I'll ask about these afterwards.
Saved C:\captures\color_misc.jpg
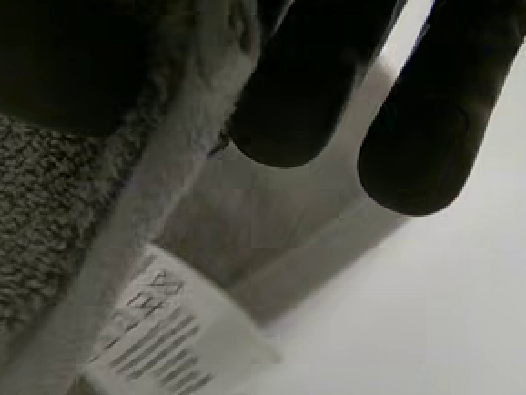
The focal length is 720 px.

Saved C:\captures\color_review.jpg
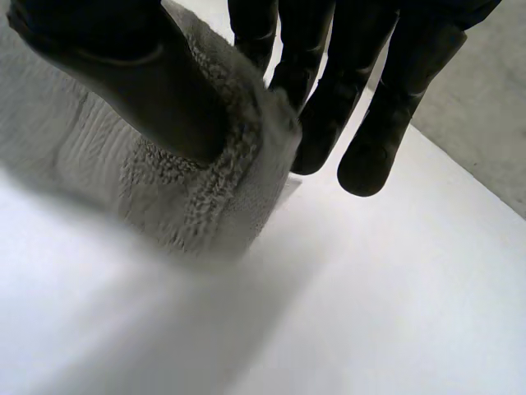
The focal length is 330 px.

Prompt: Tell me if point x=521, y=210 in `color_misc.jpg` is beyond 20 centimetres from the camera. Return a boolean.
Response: true

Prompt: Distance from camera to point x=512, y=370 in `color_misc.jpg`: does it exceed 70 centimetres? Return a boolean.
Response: false

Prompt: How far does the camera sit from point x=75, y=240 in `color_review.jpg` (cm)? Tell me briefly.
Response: Relative to the camera, point x=75, y=240 in `color_review.jpg` sits at a depth of 20.8 centimetres.

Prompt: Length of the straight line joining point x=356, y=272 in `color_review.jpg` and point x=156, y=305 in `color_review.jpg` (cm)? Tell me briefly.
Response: The actual distance between point x=356, y=272 in `color_review.jpg` and point x=156, y=305 in `color_review.jpg` is close to 17.9 centimetres.

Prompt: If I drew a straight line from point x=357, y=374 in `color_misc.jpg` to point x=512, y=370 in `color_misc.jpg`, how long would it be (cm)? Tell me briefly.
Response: Between point x=357, y=374 in `color_misc.jpg` and point x=512, y=370 in `color_misc.jpg`, the distance is 8.0 centimetres.

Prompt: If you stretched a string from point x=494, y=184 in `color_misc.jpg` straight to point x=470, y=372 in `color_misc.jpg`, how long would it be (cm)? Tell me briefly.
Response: The direct distance between point x=494, y=184 in `color_misc.jpg` and point x=470, y=372 in `color_misc.jpg` works out to 10.8 centimetres.

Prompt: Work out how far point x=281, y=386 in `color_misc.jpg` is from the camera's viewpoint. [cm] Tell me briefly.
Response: From where the picture was taken, point x=281, y=386 in `color_misc.jpg` is about 25.6 centimetres away.

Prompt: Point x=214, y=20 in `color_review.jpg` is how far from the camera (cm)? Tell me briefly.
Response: The distance from the camera to point x=214, y=20 in `color_review.jpg` is 54.9 centimetres.

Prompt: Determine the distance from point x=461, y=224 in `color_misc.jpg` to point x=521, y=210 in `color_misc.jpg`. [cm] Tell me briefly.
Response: distance from point x=461, y=224 in `color_misc.jpg` to point x=521, y=210 in `color_misc.jpg` is roughly 4.6 centimetres

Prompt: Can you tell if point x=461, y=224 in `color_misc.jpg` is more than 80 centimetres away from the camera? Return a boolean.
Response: false

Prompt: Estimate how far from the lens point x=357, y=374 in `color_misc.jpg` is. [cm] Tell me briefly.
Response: Point x=357, y=374 in `color_misc.jpg` sits 27.5 centimetres from the camera.

